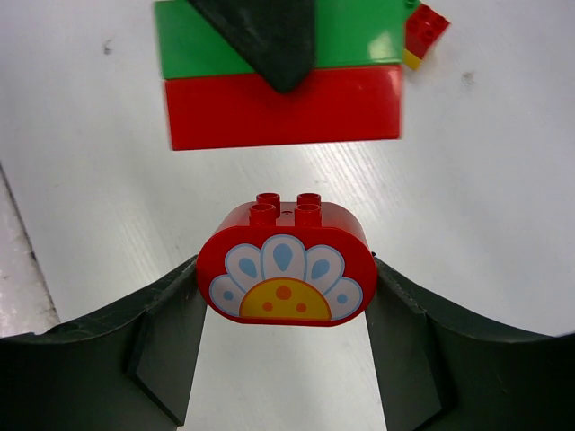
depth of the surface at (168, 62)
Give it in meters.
Around 0.093 m.
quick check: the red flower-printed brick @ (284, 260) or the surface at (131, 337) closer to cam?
The surface at (131, 337).
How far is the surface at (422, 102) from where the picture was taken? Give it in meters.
Around 0.332 m.
